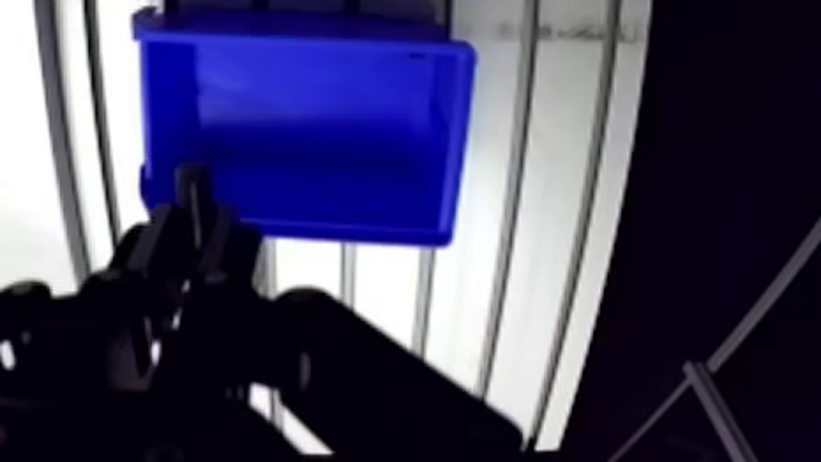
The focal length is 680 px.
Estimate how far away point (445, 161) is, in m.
0.327
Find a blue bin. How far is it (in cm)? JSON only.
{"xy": [309, 101], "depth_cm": 38.1}
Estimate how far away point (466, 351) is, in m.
0.447
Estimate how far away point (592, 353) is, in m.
1.575
